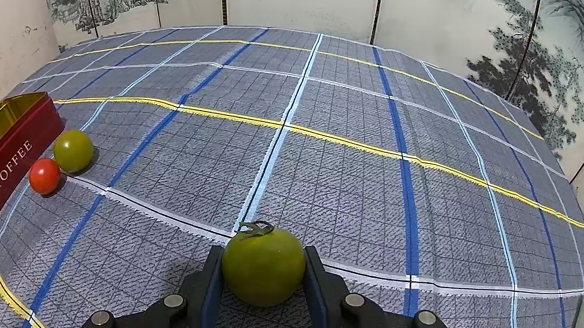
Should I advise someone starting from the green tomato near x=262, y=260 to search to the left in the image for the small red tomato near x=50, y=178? yes
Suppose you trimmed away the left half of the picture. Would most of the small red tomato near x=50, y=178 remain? no
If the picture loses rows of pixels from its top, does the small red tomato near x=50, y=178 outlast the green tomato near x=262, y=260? no
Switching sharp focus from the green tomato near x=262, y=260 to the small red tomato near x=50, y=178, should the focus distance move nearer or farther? farther
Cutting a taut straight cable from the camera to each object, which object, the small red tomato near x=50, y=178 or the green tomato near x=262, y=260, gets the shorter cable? the green tomato
